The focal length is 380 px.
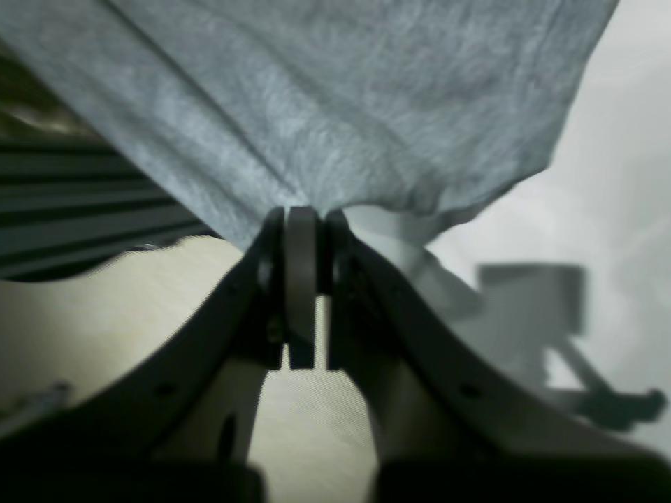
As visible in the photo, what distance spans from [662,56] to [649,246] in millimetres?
70

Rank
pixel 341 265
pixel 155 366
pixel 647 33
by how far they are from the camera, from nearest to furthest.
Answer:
pixel 155 366, pixel 341 265, pixel 647 33

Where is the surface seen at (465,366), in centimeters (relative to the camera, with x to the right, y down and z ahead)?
(2.1, 1.9, 6.5)

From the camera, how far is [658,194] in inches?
6.03

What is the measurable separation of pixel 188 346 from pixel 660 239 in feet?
0.579

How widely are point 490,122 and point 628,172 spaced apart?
0.180ft

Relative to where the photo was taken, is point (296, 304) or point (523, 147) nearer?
point (296, 304)

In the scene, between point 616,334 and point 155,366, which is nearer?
point 155,366

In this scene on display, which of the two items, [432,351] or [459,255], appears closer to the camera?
[432,351]

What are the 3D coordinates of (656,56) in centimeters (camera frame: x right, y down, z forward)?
(11.7, -7.1, 14.6)

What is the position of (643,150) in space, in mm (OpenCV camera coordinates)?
(117, -38, 153)

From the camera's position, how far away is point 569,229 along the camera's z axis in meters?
0.166

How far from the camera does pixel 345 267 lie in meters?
0.093

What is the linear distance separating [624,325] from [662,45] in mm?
107

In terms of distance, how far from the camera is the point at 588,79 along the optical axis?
154 millimetres

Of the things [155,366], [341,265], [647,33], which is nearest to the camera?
[155,366]

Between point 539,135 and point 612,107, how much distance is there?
2.6 centimetres

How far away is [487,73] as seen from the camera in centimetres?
16.0

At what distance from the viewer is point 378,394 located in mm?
82

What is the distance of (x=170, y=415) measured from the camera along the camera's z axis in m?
0.051

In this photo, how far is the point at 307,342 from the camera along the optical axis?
0.315 feet

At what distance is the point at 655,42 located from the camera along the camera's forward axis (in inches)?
5.74

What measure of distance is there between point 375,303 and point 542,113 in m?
0.127
